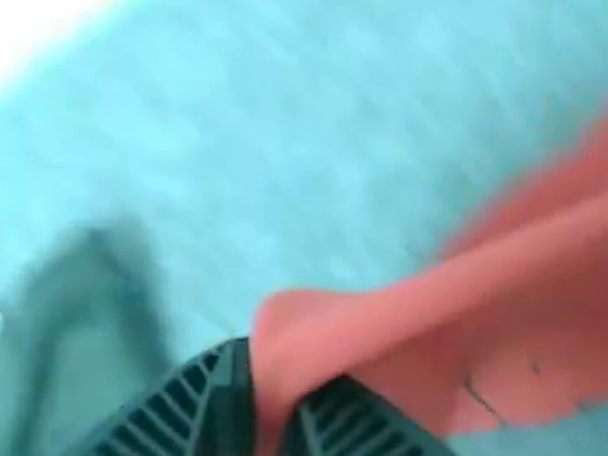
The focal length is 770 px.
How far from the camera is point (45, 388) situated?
0.372m

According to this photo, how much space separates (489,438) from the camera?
332 millimetres

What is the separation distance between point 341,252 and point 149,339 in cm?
10.8

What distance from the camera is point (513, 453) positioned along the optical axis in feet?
1.076

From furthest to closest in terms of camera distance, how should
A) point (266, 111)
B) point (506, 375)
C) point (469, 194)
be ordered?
1. point (266, 111)
2. point (469, 194)
3. point (506, 375)

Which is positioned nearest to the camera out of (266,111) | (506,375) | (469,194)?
(506,375)

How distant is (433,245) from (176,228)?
148 mm

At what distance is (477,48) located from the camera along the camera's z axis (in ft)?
1.308

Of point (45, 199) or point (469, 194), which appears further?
point (45, 199)

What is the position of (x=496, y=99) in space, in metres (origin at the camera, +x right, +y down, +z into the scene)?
(0.097, -0.064, 0.386)

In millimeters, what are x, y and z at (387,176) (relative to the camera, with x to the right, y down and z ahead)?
(43, -27, 394)

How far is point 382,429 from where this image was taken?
107 mm

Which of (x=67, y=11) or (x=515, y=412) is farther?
(x=67, y=11)

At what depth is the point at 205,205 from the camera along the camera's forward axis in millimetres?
430

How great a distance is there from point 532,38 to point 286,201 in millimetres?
151

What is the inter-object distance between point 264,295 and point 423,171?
10.3 centimetres

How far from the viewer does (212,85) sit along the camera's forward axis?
1.498 ft

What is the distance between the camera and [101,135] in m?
0.476

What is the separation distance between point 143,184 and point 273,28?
12.0 cm

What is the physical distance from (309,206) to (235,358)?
11.08 inches

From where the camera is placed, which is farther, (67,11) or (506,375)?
(67,11)

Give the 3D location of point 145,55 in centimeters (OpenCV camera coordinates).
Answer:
(-10.0, -10.9, 48.4)

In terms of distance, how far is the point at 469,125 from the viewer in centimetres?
38.6
